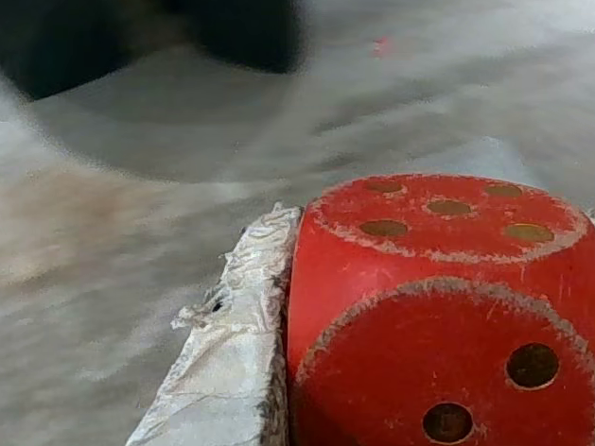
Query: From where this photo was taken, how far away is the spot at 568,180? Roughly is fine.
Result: roughly 93 cm
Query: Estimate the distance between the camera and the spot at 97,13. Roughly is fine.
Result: roughly 123 cm
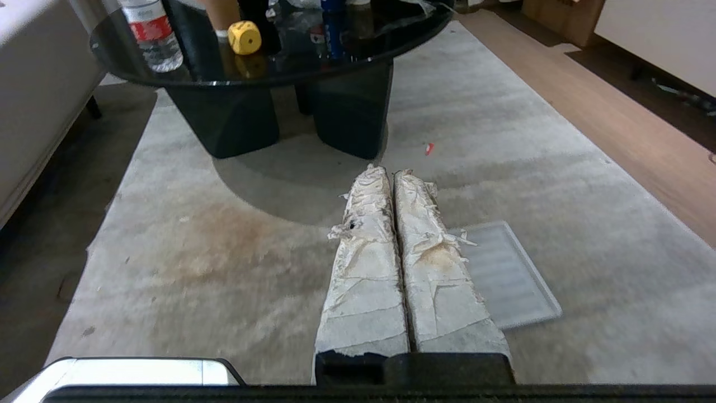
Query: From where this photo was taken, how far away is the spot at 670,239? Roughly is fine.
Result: roughly 86 cm
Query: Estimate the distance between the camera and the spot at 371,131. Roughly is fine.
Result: roughly 106 cm
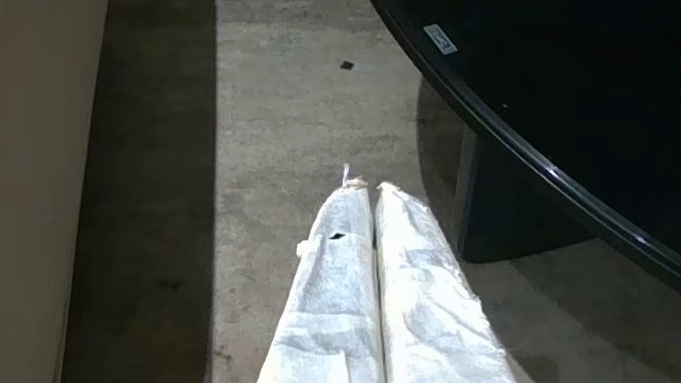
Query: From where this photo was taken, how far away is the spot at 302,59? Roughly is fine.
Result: roughly 102 cm
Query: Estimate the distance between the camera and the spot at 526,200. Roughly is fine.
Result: roughly 72 cm
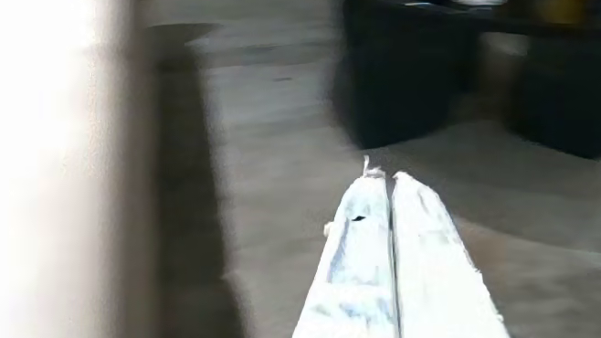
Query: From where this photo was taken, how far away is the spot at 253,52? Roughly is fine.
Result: roughly 166 cm
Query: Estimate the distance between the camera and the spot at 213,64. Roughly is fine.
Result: roughly 160 cm
